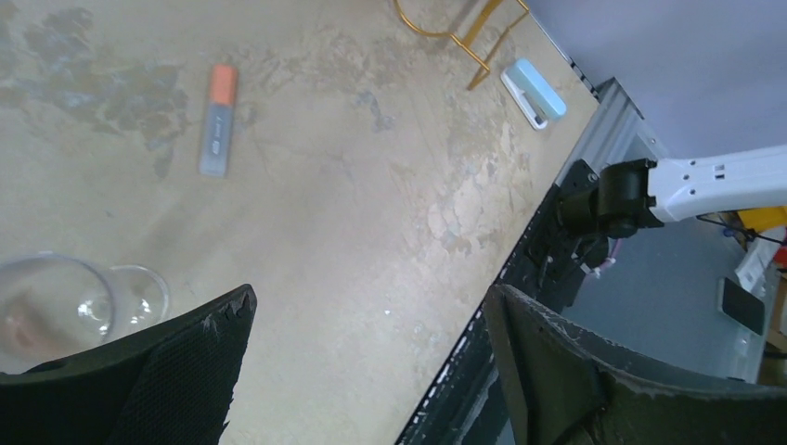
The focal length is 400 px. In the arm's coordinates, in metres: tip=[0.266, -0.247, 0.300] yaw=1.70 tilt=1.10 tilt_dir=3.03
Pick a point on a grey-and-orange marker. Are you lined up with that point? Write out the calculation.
Grey-and-orange marker: pixel (225, 73)
Where the gripper would land if lowered vertically: (268, 306)
Error right in the image ≈ -0.064 m
Error up in the image ≈ 0.231 m
Image right, in the arm's axes = (cos(yaw), sin(yaw)) = (cos(1.70), sin(1.70)) = (-0.129, 0.992)
Image up, in the arm's axes = (-sin(yaw), cos(yaw)) = (-0.992, -0.129)
Move = error right × image right + error up × image up = -0.064 × (-0.129, 0.992) + 0.231 × (-0.992, -0.129) = (-0.221, -0.093) m
Goal = tip + move = (0.266, -0.247) + (-0.221, -0.093) = (0.045, -0.340) m
Length of the move = √((-0.221)² + (-0.093)²) = 0.240 m
Lined up (within 0.02 m)? 0.240 ≥ 0.02, so no
